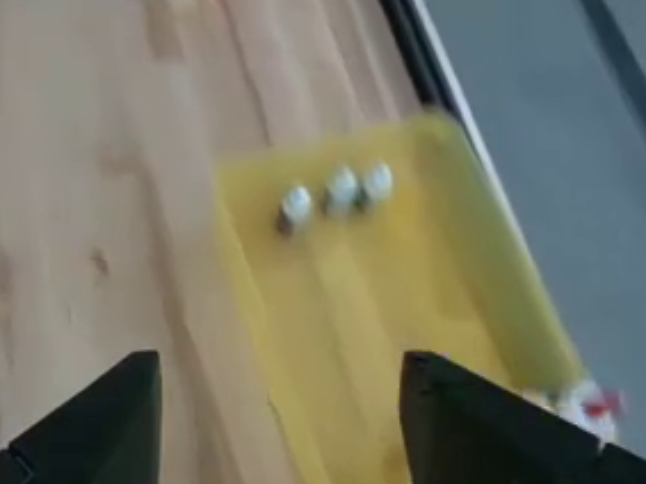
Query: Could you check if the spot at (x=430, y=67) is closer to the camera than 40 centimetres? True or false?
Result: false
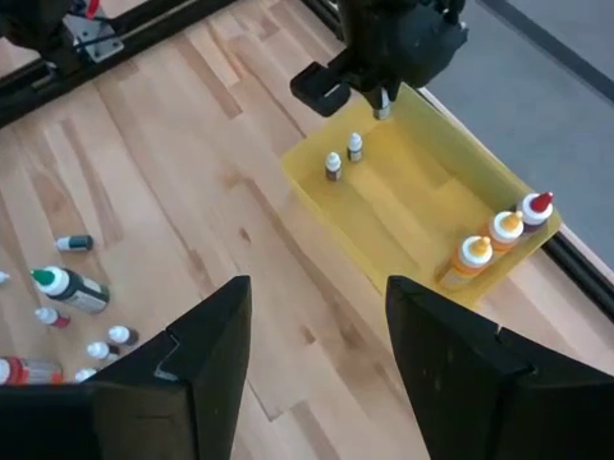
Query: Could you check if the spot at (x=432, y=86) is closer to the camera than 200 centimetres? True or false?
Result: true
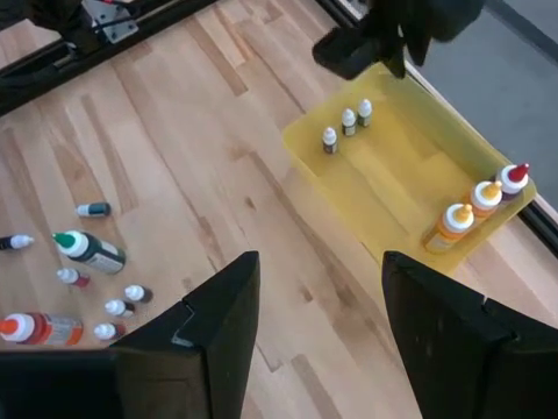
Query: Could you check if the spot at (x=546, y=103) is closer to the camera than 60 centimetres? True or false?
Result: false
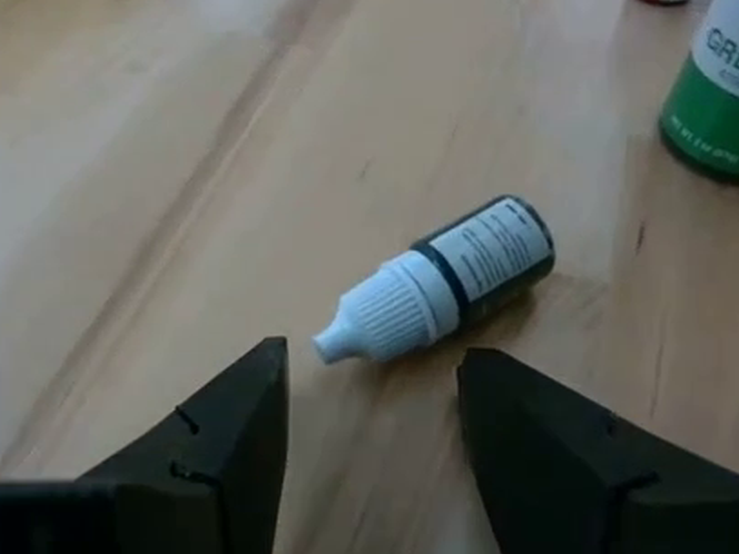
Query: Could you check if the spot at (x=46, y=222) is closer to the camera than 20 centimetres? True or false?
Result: true
